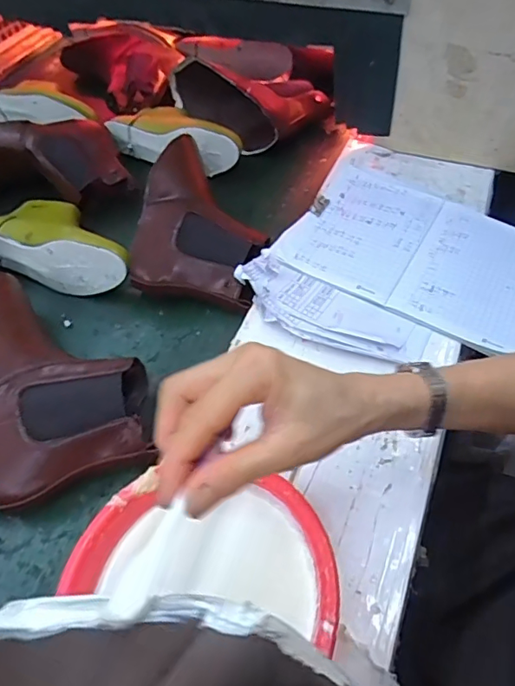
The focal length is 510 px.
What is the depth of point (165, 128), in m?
0.79
